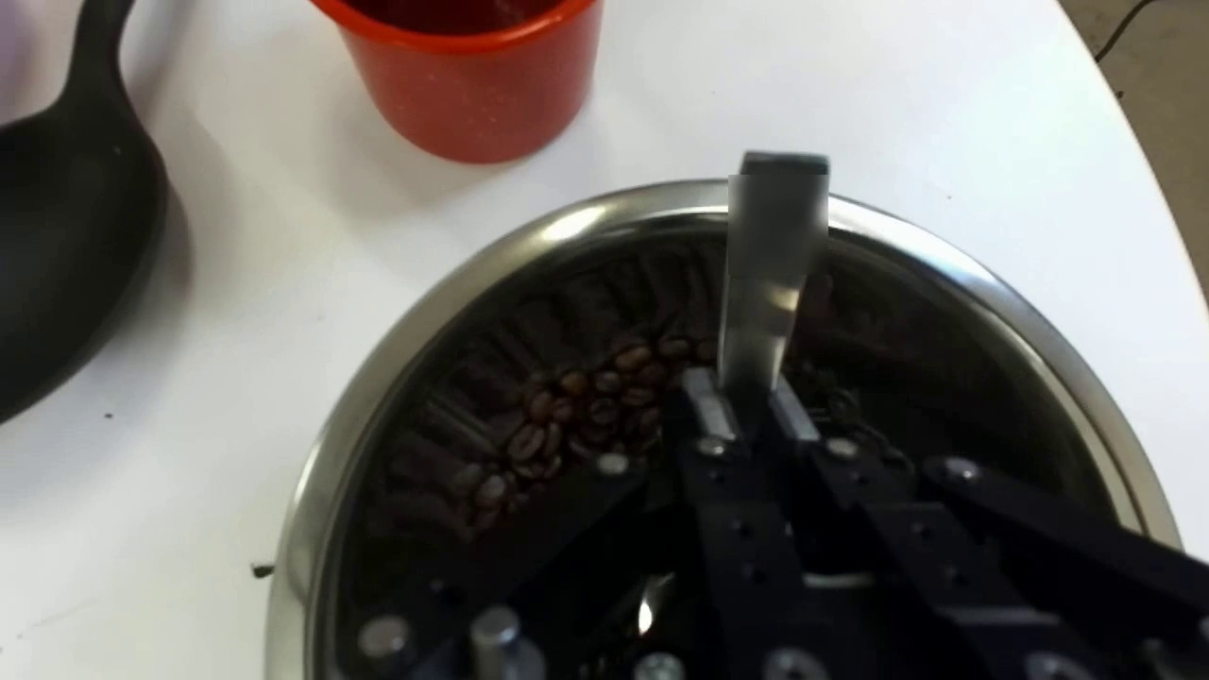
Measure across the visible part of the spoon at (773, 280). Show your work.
Physical size ≈ 5.1 cm
Opposite edges: (767, 391), (781, 152)
Size in pixels = √((781 - 767)² + (391 - 152)²) = 239 px
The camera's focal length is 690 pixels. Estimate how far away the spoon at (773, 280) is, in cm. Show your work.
Depth = focal length · physical size / size in pixels = 690 · 5.1 / 239 = 14.7 cm
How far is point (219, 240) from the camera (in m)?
0.236
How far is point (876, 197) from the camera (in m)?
0.252
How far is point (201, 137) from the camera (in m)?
0.243
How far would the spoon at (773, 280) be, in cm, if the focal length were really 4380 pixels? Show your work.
Depth = focal length · physical size / size in pixels = 4380 · 5.1 / 239 = 93.5 cm
